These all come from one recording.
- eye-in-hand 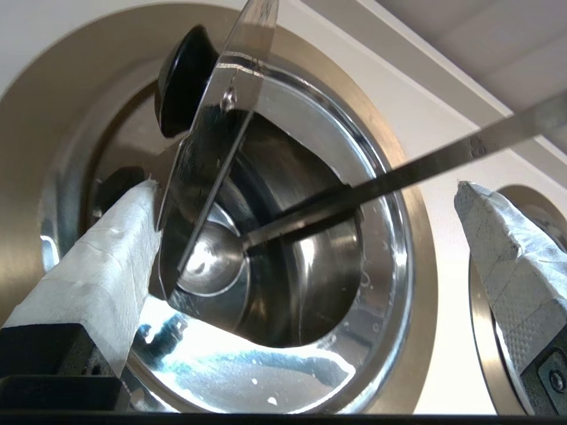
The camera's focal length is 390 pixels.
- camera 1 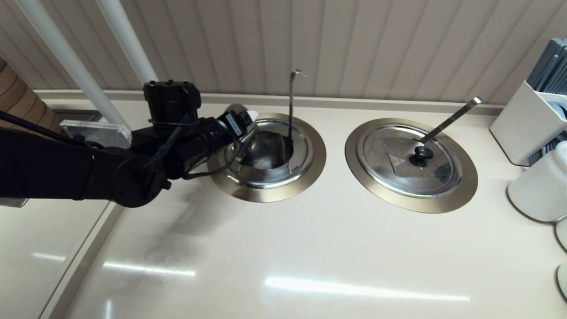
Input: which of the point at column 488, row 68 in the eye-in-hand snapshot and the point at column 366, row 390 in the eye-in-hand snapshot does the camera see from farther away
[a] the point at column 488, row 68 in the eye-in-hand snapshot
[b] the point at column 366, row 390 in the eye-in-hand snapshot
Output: a
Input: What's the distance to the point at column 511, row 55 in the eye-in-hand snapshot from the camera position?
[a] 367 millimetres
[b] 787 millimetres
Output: a
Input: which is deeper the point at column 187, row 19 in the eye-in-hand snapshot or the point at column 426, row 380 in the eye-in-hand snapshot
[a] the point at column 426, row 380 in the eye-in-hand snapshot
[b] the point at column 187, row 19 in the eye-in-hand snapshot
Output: a
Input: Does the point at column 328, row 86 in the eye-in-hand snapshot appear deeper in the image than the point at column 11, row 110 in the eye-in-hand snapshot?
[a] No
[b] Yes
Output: b
